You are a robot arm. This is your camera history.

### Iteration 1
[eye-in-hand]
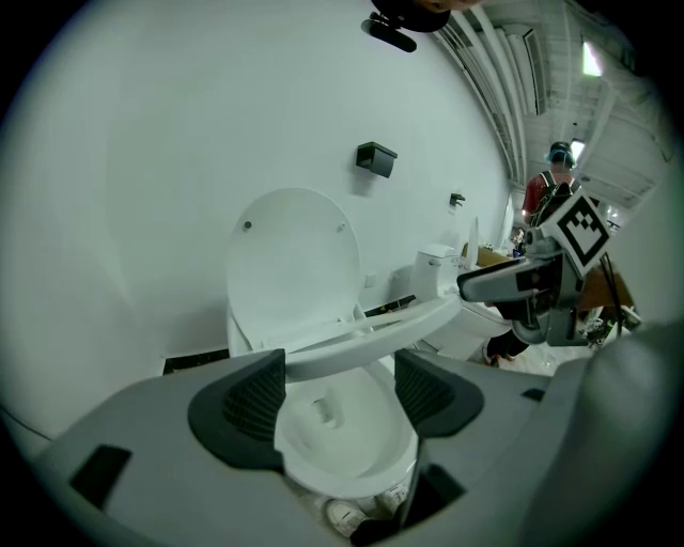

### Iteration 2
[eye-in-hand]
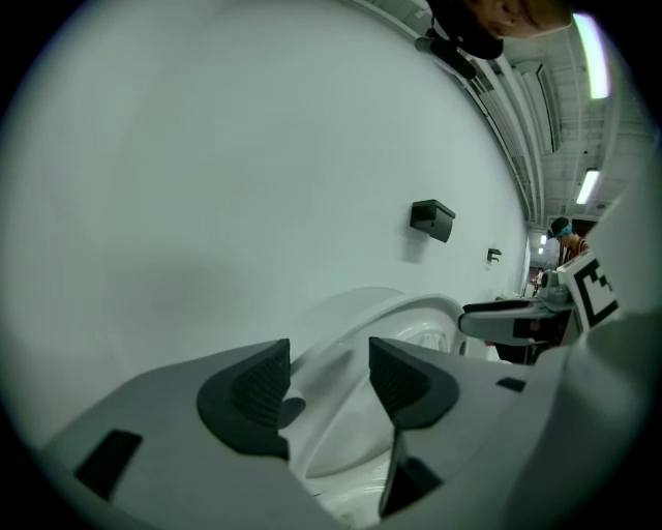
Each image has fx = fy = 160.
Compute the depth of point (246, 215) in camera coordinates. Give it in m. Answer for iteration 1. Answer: 0.314 metres.
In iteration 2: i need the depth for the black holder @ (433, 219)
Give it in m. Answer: 0.486 metres.
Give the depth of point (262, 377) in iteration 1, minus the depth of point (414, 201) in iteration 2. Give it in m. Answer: -0.498 metres.
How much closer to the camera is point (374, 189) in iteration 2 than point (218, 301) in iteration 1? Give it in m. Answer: 0.116 metres.
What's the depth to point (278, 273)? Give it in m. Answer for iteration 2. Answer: 0.421 metres.
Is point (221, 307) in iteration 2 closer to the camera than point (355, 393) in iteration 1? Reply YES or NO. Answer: YES.
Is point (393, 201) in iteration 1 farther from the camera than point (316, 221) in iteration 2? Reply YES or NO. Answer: YES.
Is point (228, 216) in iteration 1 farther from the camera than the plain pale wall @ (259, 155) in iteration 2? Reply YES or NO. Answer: YES.
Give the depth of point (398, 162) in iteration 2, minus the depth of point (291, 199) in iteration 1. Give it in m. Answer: 0.140 metres.
